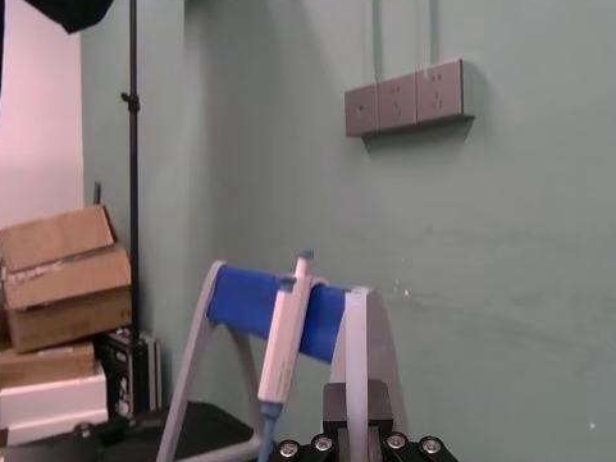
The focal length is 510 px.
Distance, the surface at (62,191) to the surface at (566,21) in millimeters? 2419
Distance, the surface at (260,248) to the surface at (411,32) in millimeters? 637
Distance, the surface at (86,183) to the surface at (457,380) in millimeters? 2212
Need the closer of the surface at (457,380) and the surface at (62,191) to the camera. surface at (457,380)
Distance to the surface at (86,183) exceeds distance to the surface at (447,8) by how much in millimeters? 1713
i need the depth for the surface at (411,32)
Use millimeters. 858
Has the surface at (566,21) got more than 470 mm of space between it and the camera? Yes.
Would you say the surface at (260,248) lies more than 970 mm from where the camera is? Yes.
